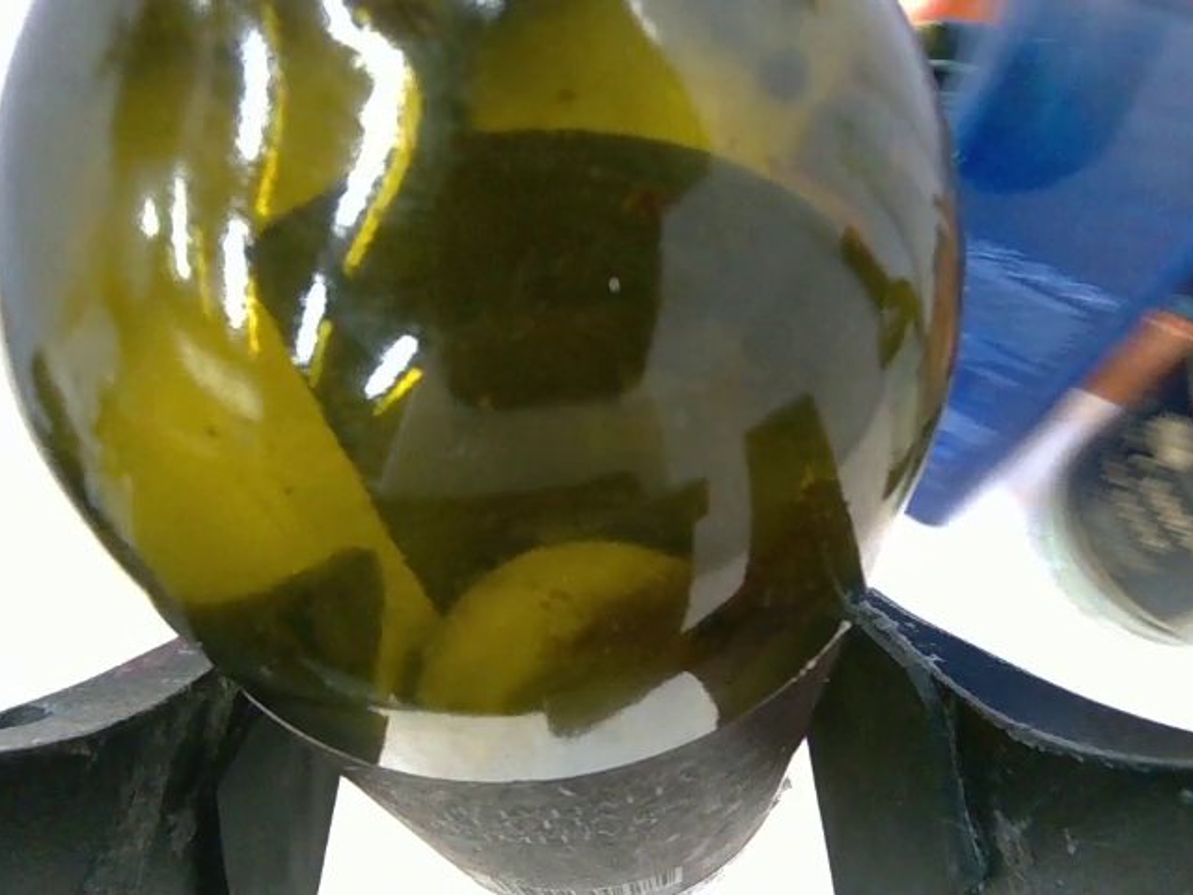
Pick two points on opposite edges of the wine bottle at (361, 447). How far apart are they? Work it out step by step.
Actual size ≈ 7.5 cm
Edge pixels: (41, 447), (925, 447)
Apparent size = 925 - 41 = 884 px
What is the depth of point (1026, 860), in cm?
6.7
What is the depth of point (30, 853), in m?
0.055
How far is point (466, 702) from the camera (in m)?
0.064
